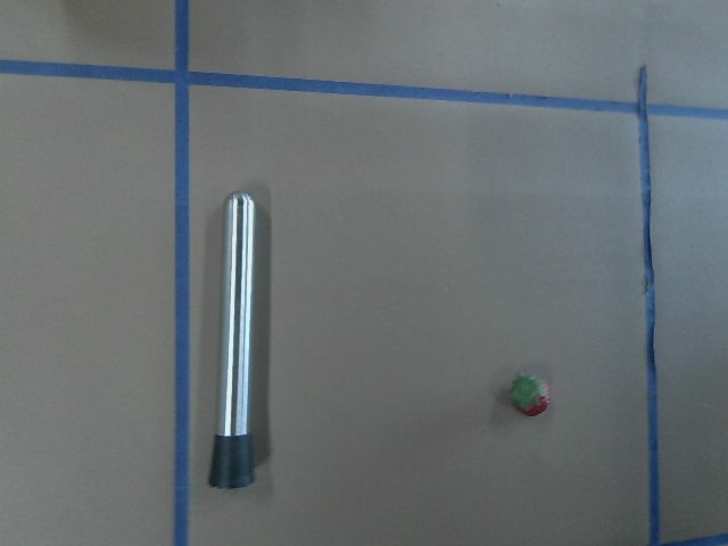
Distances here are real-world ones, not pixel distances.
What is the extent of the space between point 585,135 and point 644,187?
0.074 metres

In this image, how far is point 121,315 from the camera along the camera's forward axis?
377 millimetres

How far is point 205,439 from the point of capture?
1.269ft

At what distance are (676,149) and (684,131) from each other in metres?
0.020

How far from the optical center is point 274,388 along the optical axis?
399 millimetres

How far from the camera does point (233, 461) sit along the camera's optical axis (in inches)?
14.65

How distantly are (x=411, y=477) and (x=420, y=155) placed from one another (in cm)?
25.9

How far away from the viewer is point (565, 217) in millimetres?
461

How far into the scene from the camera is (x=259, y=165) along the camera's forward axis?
1.320 feet

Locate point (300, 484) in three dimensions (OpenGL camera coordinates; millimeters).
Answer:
(-48, -158, -401)

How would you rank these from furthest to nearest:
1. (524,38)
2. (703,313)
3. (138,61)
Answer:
(703,313) > (524,38) > (138,61)

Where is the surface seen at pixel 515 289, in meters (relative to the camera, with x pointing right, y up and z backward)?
(0.128, -0.011, -0.448)

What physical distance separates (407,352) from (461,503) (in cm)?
13.2

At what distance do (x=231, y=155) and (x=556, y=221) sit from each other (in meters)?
0.277

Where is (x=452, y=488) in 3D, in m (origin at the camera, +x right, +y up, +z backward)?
(0.071, -0.172, -0.429)

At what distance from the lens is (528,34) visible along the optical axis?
1.504ft

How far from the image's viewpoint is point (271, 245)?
0.402 m

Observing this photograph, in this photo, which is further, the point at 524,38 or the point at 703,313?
the point at 703,313

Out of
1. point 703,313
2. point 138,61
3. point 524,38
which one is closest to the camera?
point 138,61

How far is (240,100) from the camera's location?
401mm

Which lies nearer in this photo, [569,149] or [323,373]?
[323,373]

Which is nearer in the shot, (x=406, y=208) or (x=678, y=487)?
(x=406, y=208)

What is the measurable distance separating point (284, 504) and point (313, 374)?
0.099m
